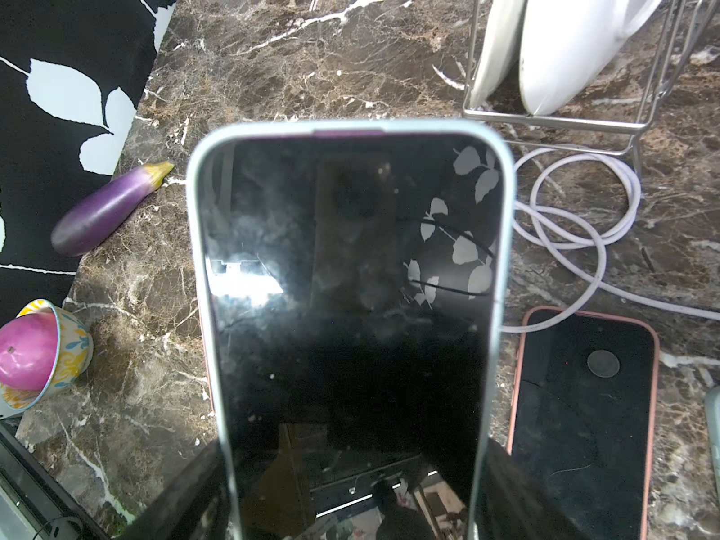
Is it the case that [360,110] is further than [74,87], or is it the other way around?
[74,87]

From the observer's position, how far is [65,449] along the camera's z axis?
0.37 m

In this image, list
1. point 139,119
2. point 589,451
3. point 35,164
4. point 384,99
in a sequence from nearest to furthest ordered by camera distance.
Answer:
1. point 589,451
2. point 384,99
3. point 35,164
4. point 139,119

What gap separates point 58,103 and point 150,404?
40.7 cm

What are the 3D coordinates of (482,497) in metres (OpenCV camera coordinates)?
(0.032, 0.056, 0.081)

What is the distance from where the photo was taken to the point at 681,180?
215 mm

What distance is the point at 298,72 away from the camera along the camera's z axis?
36.6cm

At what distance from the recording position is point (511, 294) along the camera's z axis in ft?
0.78

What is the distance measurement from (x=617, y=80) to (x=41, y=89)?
0.64 m

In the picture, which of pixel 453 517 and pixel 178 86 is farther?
pixel 178 86

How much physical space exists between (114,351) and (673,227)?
0.57 metres

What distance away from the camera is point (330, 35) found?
0.36 metres

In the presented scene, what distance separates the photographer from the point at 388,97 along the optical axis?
0.31 meters

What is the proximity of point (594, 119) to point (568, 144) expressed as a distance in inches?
0.96

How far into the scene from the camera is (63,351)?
1.109 feet

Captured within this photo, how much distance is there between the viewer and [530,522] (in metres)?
0.06

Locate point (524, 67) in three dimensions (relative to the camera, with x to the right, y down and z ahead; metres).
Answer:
(0.098, -0.114, 0.189)

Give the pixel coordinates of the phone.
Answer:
(351, 280)
